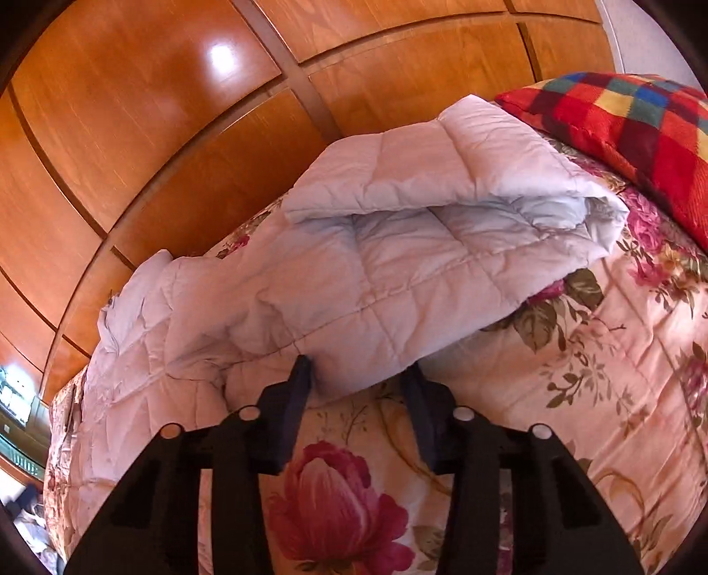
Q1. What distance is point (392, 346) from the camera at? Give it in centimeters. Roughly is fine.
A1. 10 centimeters, roughly.

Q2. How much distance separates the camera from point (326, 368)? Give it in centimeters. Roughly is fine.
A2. Estimated at 11 centimeters.

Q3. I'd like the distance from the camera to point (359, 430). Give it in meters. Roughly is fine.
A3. Around 0.11 meters.

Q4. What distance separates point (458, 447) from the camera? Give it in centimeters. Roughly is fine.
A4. 7 centimeters.

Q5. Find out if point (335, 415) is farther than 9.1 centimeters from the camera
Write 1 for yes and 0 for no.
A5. 1

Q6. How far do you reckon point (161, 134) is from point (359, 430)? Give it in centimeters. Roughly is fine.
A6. The distance is about 41 centimeters.

